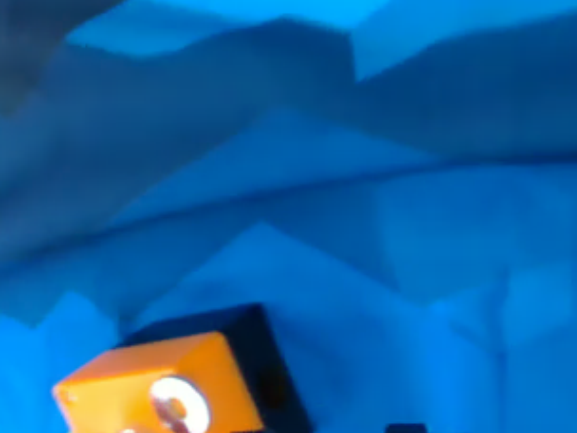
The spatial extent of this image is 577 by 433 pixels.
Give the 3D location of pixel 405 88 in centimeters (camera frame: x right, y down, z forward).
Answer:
(4.0, -4.4, 29.4)

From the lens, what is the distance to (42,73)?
399mm

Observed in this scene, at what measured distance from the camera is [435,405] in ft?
1.162

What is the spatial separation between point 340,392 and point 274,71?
148mm

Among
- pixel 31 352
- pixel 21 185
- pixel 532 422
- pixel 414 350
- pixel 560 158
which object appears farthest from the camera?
pixel 31 352

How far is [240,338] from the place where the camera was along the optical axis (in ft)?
1.219

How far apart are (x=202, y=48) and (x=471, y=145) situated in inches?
4.72

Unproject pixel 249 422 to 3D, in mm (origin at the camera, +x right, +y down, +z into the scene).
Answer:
(-16, 86, 360)

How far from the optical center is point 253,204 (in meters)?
0.369

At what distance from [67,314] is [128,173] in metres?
0.121

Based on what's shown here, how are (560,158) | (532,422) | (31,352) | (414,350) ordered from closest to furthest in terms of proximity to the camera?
(560,158)
(532,422)
(414,350)
(31,352)

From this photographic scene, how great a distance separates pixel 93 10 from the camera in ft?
1.218

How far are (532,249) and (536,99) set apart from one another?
0.060 m

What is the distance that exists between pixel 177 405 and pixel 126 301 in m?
0.103

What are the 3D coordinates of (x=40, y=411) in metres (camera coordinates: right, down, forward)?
(-0.143, 0.112, 0.506)

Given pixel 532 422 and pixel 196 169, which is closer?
pixel 532 422

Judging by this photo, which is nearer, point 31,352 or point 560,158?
point 560,158

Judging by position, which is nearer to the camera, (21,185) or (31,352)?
(21,185)

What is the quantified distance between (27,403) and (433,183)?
30.7cm

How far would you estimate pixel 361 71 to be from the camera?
0.303m

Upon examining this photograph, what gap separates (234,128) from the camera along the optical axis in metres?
0.336

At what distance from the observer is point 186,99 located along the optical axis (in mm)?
349

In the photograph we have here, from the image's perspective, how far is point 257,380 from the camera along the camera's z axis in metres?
0.373
